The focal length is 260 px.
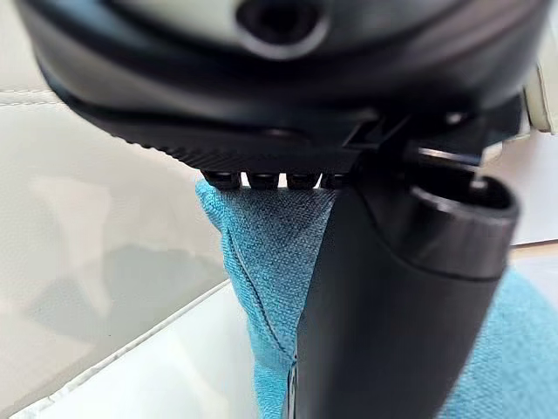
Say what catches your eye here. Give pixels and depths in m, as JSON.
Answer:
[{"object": "blue cloth", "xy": [253, 236], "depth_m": 0.109}]

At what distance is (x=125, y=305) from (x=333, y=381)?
0.540ft

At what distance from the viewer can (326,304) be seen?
7.0cm

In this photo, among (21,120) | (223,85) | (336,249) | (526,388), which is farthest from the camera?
(21,120)

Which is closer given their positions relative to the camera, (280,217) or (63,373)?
(280,217)

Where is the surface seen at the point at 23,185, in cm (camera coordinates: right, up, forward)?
(-15.7, 2.2, 15.1)

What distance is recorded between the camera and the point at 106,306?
0.557ft

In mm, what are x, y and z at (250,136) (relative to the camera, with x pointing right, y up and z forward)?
(-8, 18, 54)

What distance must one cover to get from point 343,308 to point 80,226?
0.591 feet

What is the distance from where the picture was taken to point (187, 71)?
1.66 inches

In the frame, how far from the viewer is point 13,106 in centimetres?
15.1

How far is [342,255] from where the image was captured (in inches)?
2.54

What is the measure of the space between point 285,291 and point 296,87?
81 mm

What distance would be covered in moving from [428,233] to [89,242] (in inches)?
7.75

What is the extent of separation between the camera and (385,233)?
52 millimetres

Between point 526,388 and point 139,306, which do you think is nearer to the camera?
point 526,388

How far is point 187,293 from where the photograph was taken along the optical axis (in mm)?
205

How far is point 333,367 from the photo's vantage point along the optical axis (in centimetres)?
6.7
